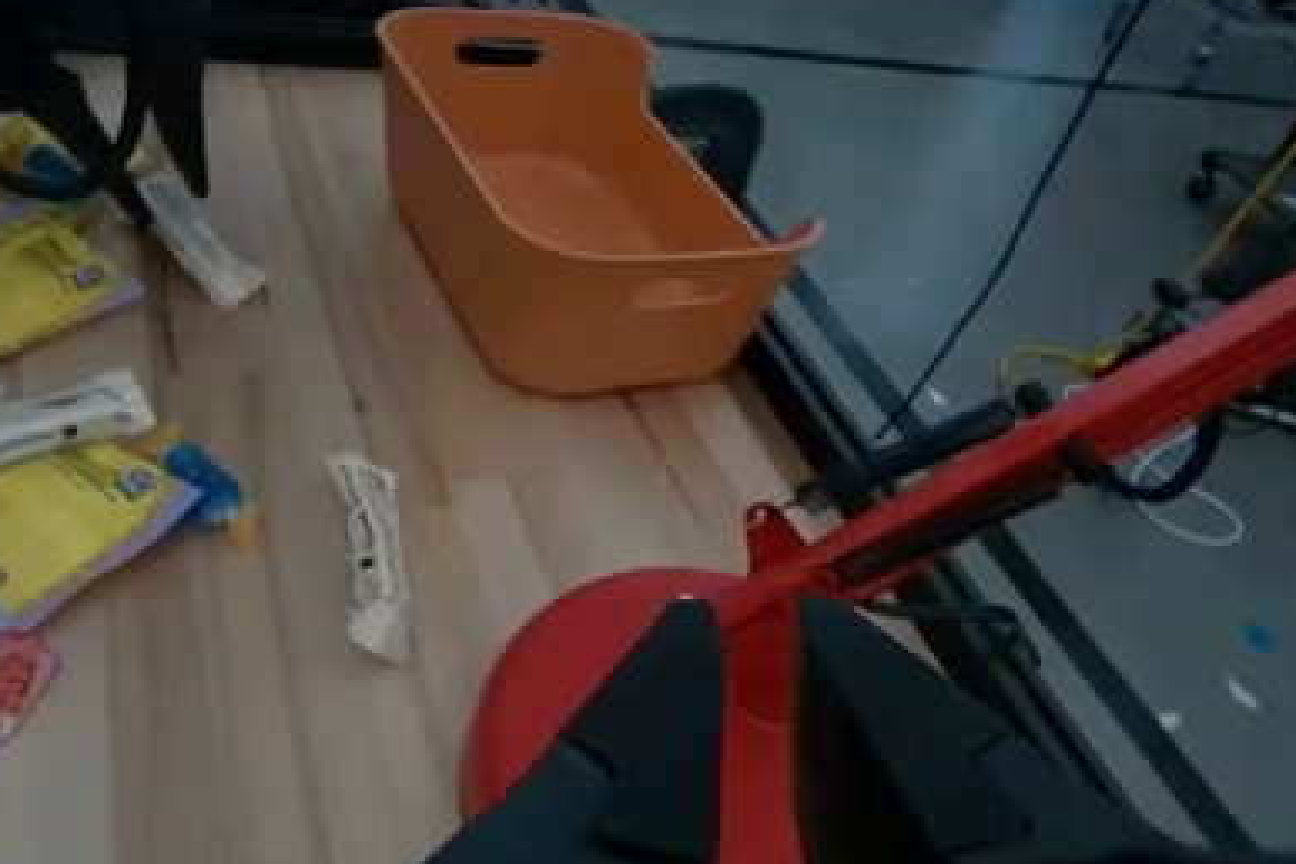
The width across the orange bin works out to 22.0 centimeters.
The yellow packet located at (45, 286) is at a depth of 40.6 centimeters.
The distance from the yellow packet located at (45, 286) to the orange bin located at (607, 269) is 21.2 centimeters.
